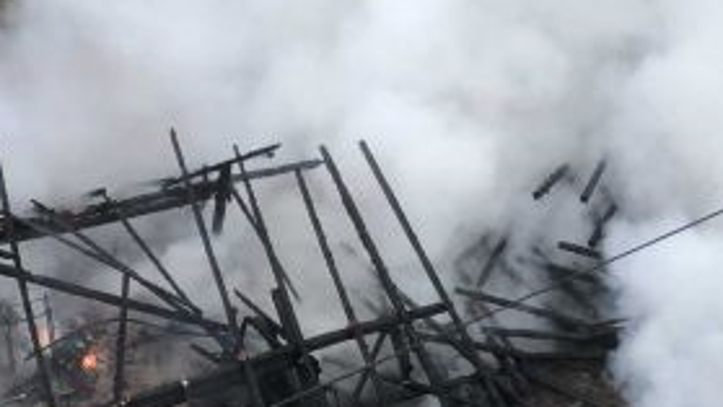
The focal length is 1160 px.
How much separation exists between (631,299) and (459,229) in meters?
2.44

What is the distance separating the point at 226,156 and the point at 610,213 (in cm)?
490

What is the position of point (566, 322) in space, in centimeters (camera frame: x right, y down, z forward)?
(215, 125, 1202)

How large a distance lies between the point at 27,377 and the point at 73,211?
70.4 inches

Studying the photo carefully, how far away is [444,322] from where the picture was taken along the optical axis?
12.4 m

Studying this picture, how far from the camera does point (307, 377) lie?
33.9 feet

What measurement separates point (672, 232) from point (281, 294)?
4363mm

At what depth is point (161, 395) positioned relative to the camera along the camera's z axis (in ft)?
32.8

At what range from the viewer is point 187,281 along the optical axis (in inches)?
521

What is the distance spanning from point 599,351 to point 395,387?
218cm

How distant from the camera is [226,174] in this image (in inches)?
475

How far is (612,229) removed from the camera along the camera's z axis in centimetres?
1306

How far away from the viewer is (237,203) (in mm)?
13145

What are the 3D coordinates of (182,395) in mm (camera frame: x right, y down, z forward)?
(-1521, 1648, 10075)

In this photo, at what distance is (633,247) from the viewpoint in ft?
41.1

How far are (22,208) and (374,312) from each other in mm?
4364

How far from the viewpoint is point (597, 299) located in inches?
485

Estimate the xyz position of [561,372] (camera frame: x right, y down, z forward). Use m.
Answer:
(2.04, 1.72, 11.65)
